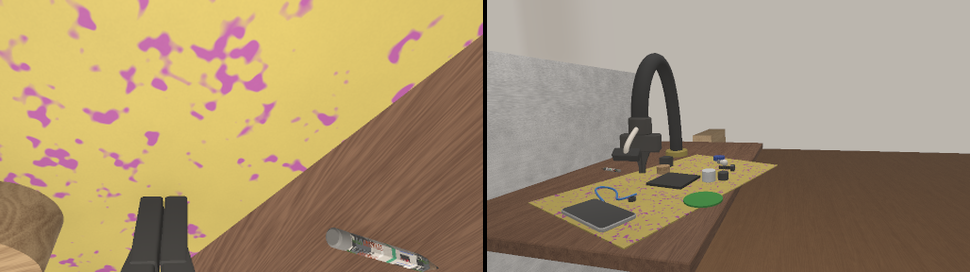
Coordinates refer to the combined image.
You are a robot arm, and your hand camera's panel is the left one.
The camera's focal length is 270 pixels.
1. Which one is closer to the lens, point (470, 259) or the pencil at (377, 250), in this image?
The pencil at (377, 250) is the nearer one.
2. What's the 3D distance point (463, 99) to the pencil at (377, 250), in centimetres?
Approximately 8.6 cm.
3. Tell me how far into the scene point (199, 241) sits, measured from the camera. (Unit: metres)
Point (199, 241) sits about 0.133 m away.
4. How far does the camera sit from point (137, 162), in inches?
I'd say 3.7 in.
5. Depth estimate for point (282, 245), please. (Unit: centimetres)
I'd estimate 15.3 cm.
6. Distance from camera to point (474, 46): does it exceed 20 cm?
No.
